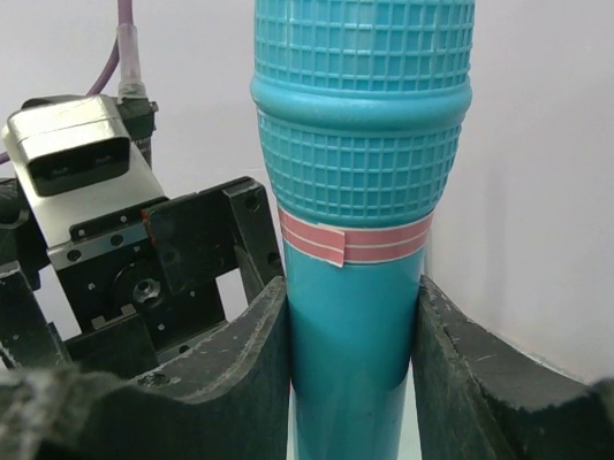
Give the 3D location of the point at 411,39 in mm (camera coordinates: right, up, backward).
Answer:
(18, 32, -83)

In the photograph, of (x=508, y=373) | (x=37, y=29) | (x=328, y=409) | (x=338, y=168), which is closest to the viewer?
(x=508, y=373)

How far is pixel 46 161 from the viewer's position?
0.702 feet

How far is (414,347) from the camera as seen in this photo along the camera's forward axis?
0.399ft

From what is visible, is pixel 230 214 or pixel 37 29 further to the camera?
pixel 37 29

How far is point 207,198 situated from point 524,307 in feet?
2.308

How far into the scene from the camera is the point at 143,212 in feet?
0.841

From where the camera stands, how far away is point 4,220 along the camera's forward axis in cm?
32.5

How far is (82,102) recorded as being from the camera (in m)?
0.223

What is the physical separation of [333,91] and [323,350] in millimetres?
61

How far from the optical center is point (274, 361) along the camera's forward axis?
94 millimetres

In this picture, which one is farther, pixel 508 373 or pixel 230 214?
pixel 230 214

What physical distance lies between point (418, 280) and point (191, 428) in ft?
0.258

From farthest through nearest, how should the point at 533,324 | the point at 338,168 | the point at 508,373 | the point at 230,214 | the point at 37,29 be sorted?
the point at 533,324 → the point at 37,29 → the point at 230,214 → the point at 338,168 → the point at 508,373

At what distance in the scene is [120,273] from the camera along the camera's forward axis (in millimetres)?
263

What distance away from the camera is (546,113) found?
688mm

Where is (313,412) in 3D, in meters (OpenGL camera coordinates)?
(0.002, -0.048, -0.130)

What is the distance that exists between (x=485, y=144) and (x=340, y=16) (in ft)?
2.609

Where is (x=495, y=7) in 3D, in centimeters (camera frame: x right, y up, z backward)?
(29.0, 34.2, -73.1)

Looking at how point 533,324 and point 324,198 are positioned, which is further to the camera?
point 533,324

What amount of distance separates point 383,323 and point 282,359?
2.5 centimetres

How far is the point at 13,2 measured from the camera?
65.6 centimetres

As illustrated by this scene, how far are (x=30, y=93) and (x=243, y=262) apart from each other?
56.2cm
